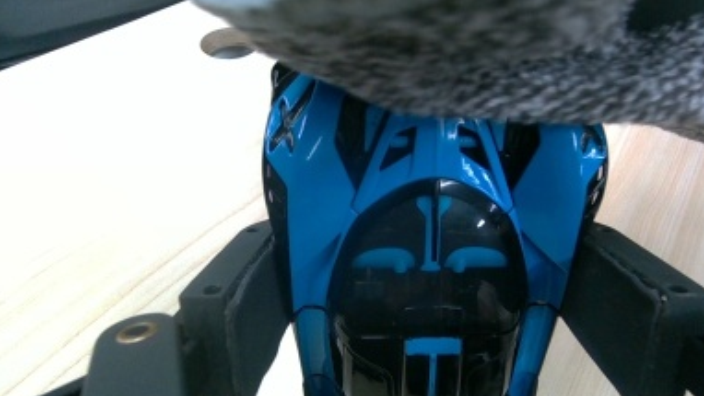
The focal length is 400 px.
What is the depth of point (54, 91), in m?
0.30
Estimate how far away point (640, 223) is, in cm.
27.6
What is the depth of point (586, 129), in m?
0.07
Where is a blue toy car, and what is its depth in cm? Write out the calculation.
Pixel: (432, 209)
Edges: (276, 246), (560, 301)
Apparent span = √((560 - 276)² + (301 - 246)²) = 289 px
Physical span ≈ 5.8 cm
Distance from the camera = focal length × physical span / apparent span = 400 × 5.8 / 289 = 8.0 cm
